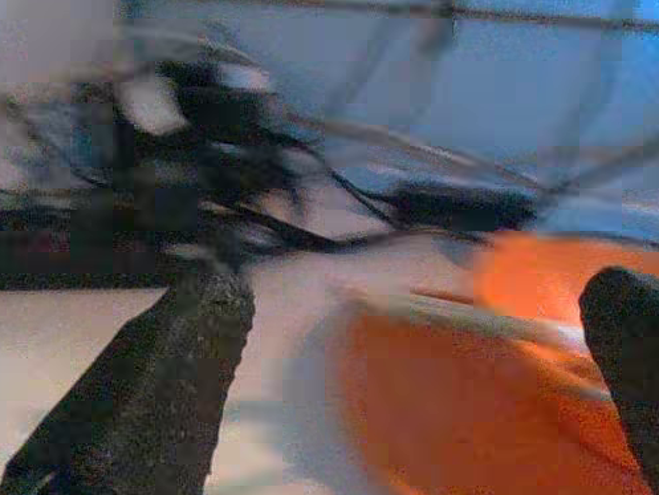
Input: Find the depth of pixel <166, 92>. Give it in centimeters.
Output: Looks like 49.7 centimeters.
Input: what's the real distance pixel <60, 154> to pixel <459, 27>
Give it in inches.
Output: Looks like 16.6 inches.
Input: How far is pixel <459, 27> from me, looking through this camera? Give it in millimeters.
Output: Estimated at 495 millimeters.
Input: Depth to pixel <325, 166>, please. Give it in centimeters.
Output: Its depth is about 57.5 centimeters.
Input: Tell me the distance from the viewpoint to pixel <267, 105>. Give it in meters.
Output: I'd estimate 0.532 meters.
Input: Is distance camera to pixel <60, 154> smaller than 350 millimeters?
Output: No.
